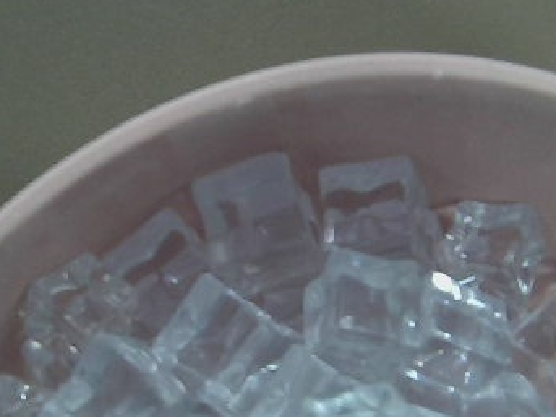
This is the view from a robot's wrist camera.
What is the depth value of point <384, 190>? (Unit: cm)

17.6

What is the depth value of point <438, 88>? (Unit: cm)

13.1

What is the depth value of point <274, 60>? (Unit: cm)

21.9

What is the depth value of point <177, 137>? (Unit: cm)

12.5

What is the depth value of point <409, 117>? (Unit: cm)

14.6

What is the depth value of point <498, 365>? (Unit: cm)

17.9

